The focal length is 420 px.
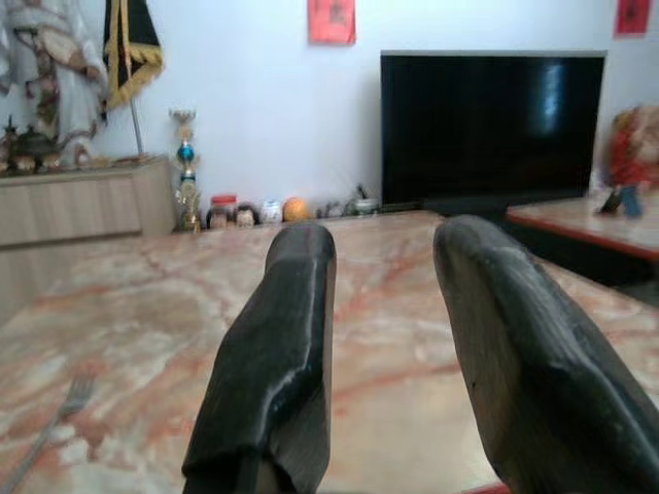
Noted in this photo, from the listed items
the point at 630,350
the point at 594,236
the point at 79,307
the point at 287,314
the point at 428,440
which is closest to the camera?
the point at 287,314

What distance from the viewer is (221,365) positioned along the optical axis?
6.3cm

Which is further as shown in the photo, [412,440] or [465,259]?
[412,440]

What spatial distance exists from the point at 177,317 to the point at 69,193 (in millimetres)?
678

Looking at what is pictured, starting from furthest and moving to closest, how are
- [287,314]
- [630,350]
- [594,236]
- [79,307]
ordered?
[594,236], [79,307], [630,350], [287,314]

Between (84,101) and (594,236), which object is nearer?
(594,236)

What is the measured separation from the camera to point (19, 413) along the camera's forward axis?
15.36 inches

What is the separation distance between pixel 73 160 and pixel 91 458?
115.2cm

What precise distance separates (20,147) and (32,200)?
0.16 m

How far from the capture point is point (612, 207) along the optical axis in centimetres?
100.9

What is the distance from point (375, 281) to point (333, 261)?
1.911 feet

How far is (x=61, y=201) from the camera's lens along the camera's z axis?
3.405ft

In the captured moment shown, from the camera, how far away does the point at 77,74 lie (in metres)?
1.26

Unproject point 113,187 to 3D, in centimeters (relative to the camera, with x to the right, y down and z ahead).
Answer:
(-54.8, -13.2, 105.8)

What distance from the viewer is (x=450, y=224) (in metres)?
0.10

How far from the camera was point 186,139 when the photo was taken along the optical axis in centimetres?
157.0

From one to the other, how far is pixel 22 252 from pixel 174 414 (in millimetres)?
938

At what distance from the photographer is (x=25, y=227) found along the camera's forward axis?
1.04 metres

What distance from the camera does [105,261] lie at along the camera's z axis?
84.8cm

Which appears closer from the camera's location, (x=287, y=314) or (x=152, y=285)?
(x=287, y=314)

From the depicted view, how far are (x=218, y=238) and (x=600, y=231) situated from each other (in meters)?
0.85

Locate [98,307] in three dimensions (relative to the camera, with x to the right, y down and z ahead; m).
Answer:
(-0.346, 0.101, 0.624)

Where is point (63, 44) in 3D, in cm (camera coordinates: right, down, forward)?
(-78.5, -57.6, 123.2)
